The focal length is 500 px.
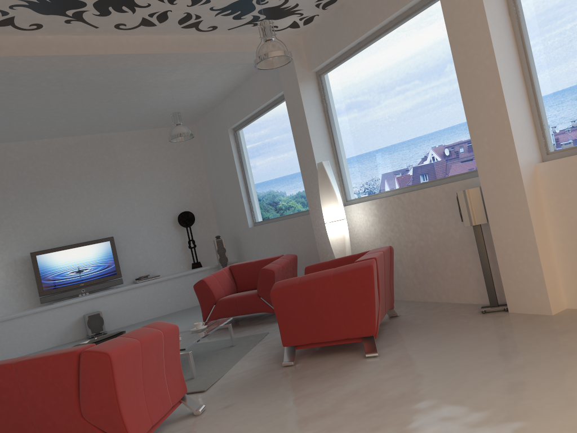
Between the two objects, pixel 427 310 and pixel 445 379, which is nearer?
pixel 445 379

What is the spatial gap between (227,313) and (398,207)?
2.48 meters

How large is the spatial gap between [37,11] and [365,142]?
366cm

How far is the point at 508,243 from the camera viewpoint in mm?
4185

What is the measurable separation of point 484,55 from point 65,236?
7494 millimetres

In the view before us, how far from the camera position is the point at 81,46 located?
16.9 feet

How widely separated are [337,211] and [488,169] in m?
2.04

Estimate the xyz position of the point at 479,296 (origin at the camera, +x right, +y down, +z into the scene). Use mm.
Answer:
(1837, 771, 4798)

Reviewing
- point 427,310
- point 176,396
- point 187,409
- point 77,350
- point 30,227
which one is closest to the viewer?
point 77,350

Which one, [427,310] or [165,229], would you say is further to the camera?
[165,229]

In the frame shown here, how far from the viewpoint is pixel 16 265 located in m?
8.42

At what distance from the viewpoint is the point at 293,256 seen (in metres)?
6.75

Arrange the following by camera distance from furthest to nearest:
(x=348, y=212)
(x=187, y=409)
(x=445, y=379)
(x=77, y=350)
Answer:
(x=348, y=212) → (x=187, y=409) → (x=445, y=379) → (x=77, y=350)

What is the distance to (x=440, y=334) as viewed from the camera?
13.5 feet

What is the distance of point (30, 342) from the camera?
7.87m

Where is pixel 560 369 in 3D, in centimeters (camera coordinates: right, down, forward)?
(158, 89, 290)

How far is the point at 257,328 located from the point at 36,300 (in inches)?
185

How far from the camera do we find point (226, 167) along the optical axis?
931cm

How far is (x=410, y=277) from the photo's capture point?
18.3 ft

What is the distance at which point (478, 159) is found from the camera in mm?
4292

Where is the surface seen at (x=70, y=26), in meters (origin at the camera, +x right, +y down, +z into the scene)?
(-2.15, -1.87, 4.91)

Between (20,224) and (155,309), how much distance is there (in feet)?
8.84

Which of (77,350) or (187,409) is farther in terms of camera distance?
(187,409)
